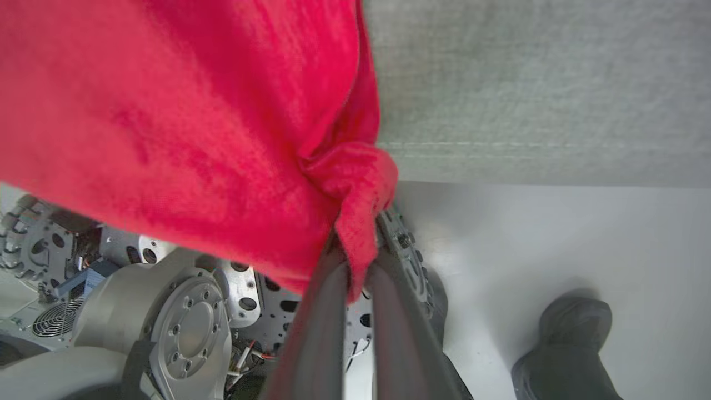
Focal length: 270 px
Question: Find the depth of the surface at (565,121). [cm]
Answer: It's 15.7 centimeters away.

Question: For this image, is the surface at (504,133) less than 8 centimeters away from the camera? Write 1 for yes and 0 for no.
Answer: 0

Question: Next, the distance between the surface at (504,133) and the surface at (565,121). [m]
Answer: Around 0.034 meters.

